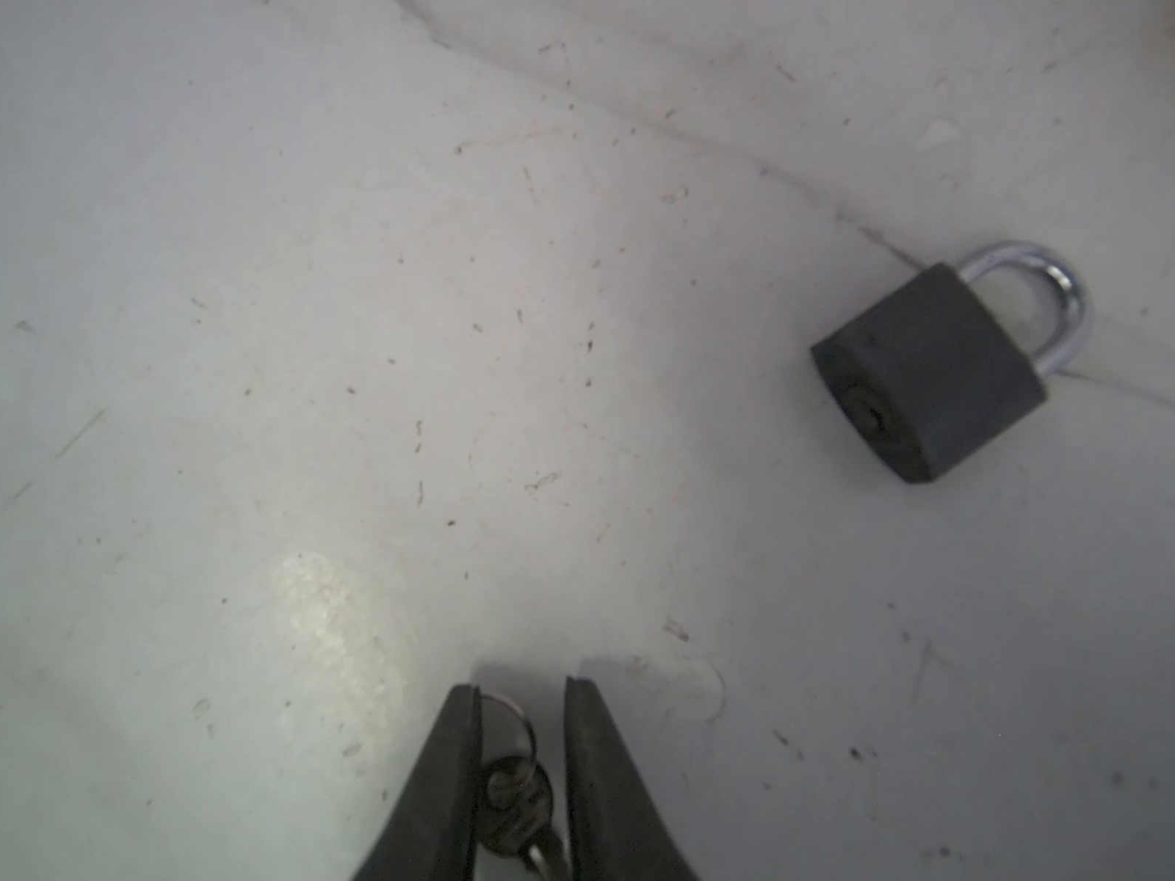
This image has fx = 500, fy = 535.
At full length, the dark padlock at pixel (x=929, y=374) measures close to 0.06 meters.
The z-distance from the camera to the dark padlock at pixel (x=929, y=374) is 0.09 meters.
